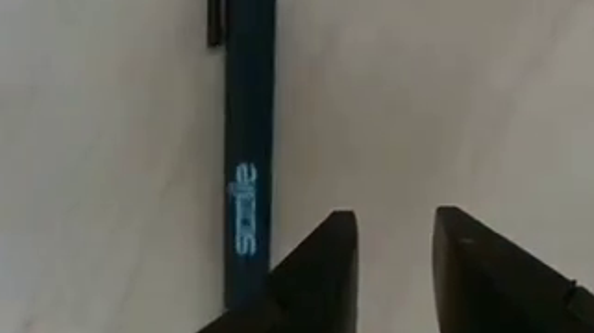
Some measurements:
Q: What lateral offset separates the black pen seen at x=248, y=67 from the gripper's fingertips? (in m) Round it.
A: Left 0.03m
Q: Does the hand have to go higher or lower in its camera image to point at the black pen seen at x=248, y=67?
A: Up
